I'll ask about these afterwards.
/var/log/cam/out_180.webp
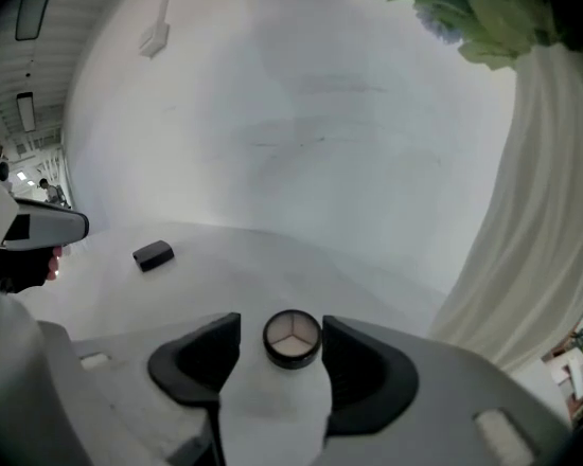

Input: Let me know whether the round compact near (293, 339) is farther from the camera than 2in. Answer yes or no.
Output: Yes
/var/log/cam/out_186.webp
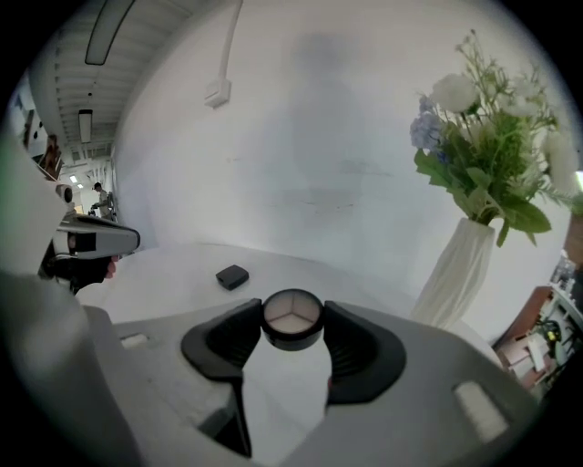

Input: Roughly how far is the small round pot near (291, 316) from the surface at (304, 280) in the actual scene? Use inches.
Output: Approx. 10.0in
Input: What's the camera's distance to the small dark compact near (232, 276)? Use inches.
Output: Approx. 12.3in
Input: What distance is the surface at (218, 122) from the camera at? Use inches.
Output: Approx. 15.0in
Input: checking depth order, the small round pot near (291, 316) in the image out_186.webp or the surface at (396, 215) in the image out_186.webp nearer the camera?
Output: The small round pot near (291, 316) in the image out_186.webp
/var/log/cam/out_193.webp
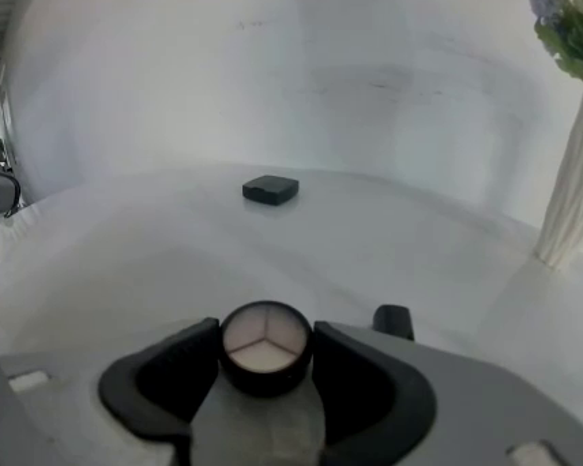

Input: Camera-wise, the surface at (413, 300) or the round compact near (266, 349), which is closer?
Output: The round compact near (266, 349)
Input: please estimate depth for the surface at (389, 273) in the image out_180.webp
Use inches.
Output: Approx. 8.5in
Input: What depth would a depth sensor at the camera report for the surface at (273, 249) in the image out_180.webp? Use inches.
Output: Approx. 10.9in
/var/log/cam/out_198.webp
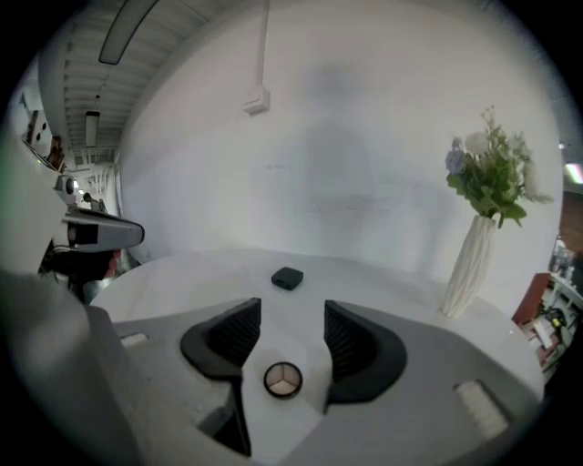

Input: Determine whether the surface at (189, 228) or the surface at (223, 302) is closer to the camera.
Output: The surface at (223, 302)
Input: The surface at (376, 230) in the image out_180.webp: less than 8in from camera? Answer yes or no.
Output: No
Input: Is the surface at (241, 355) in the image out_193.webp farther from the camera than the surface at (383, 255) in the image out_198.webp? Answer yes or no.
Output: No
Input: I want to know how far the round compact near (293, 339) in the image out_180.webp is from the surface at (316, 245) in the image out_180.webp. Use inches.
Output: Approx. 8.4in
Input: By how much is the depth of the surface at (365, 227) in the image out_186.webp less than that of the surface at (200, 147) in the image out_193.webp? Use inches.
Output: 5.3in
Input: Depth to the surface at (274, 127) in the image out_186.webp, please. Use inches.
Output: Approx. 13.1in
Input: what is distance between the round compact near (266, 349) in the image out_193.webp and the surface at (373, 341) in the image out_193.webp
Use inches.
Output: Approx. 1.9in
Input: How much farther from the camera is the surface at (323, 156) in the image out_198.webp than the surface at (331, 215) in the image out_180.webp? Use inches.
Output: 4.5in
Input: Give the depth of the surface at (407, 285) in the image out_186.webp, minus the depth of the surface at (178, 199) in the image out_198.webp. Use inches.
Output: -14.2in
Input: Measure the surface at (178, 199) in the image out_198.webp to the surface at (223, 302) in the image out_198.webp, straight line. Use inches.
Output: Approx. 30.9in
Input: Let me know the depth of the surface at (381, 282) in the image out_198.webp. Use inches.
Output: Approx. 12.8in
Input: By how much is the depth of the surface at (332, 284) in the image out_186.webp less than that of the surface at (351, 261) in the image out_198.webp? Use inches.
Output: 4.7in
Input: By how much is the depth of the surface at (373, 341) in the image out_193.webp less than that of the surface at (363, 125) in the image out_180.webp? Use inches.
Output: 5.3in
